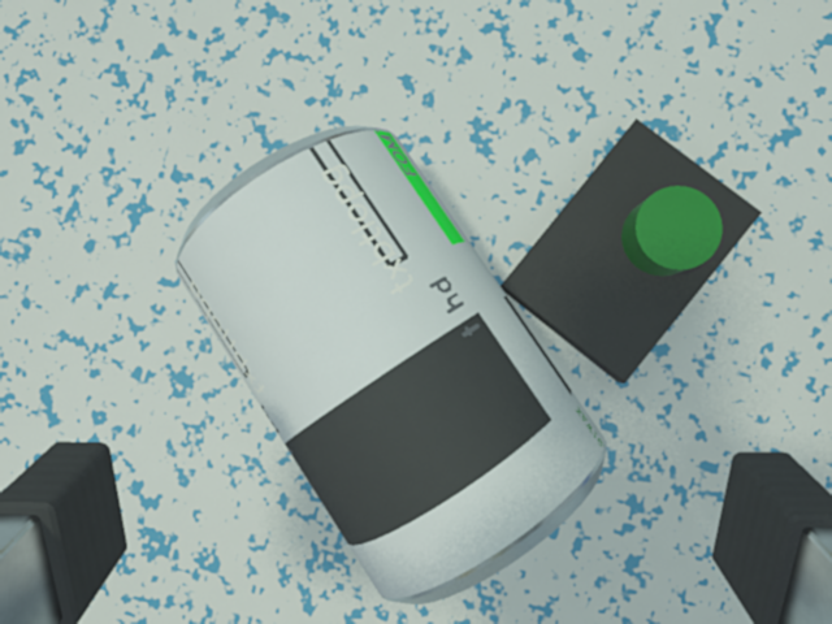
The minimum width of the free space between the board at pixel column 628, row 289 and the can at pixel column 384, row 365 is 0.014 m.
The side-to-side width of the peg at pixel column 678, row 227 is 0.026 m.
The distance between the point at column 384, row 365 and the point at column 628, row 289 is 0.101 m.
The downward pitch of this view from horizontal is 85 degrees.
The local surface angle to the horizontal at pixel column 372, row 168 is 42 degrees.
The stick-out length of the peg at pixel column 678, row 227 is 0.015 m.
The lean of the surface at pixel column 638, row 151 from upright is 90 degrees.
